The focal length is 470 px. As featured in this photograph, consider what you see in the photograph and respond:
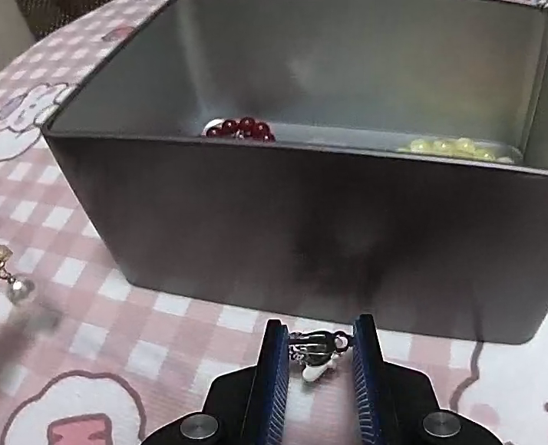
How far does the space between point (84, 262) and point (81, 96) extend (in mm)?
72

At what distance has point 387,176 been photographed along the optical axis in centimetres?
9.3

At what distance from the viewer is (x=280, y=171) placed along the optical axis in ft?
0.33

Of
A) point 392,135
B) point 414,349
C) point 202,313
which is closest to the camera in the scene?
point 414,349

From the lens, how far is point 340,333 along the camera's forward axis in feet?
0.45

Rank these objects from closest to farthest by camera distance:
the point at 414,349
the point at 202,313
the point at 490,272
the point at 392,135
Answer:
the point at 490,272 < the point at 414,349 < the point at 202,313 < the point at 392,135

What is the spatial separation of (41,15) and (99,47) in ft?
2.52

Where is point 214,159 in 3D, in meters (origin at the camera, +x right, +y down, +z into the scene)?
(-0.013, -0.014, 0.103)

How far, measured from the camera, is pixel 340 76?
18.4cm

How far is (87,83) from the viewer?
13.4 centimetres

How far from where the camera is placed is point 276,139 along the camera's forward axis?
207 mm

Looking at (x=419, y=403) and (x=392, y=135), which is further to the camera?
(x=392, y=135)

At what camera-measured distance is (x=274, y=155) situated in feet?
0.32

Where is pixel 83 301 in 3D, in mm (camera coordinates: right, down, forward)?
(-71, 29, 164)

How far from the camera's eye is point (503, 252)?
9.9 centimetres

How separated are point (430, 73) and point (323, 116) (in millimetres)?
52

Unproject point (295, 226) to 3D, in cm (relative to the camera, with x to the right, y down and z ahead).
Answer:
(0.5, 0.1, 11.3)

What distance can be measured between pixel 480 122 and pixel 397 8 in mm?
59

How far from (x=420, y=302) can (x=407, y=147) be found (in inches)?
3.30

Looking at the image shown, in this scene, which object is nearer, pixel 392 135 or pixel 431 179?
pixel 431 179

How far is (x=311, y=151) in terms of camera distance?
0.09m

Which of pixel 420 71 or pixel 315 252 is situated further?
pixel 420 71

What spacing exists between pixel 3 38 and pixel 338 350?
1.01 m
